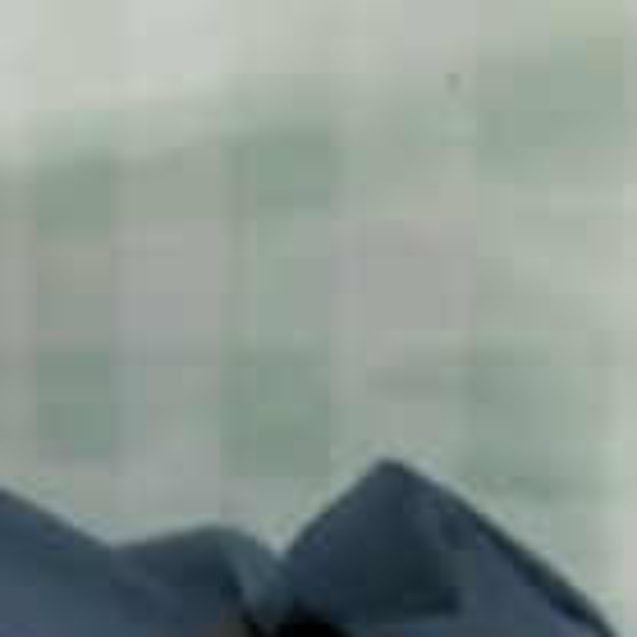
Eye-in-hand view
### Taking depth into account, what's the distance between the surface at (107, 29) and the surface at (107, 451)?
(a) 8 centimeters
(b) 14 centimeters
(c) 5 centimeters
b

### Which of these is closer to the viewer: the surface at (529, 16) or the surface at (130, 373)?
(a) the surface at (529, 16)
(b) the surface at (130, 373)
a

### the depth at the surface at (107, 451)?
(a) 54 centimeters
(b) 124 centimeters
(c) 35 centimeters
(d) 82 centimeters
c

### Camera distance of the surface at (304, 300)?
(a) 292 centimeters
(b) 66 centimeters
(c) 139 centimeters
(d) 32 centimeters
d

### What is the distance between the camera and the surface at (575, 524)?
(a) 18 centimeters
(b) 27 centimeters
b

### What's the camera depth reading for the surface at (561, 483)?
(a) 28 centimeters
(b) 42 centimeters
a

